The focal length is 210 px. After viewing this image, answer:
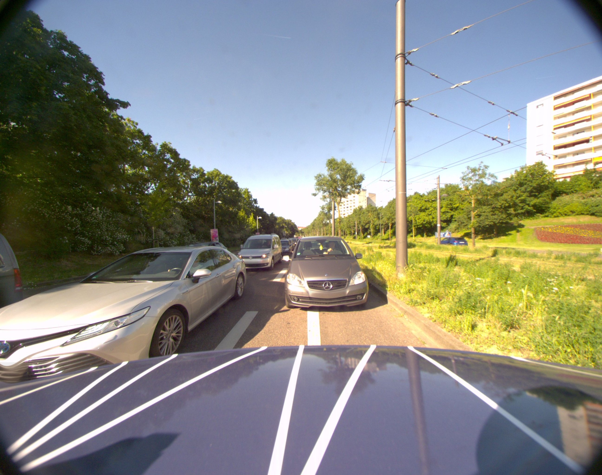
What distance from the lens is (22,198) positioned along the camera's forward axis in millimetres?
11930

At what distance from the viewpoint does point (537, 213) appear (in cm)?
3541

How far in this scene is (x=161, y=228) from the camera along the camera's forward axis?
22.1 metres

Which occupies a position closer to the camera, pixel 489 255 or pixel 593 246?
pixel 489 255

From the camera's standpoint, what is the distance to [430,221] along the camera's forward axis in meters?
47.8

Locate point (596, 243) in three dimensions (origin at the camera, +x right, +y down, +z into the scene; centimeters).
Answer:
(3409, 40, 2446)

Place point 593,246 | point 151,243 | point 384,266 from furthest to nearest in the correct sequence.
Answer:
1. point 593,246
2. point 151,243
3. point 384,266

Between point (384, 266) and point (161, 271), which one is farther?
point (384, 266)

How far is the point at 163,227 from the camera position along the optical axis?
22.2 meters

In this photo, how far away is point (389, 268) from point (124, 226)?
1989 centimetres

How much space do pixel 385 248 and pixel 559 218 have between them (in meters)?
33.7

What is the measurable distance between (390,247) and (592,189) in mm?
39876

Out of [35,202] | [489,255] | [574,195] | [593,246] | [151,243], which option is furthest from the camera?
[574,195]

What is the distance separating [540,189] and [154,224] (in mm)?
55414

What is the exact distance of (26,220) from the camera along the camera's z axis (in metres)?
11.8

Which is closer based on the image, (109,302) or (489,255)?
(109,302)

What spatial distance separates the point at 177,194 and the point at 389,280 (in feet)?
83.3

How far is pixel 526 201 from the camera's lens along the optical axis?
3505cm

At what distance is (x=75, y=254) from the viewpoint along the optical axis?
43.9 feet

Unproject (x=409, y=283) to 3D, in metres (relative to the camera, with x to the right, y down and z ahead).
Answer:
(3.00, 1.23, 5.93)

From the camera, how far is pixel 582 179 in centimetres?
3573

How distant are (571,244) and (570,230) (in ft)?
20.8

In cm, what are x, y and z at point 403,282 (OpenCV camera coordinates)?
(286, 121, 598)
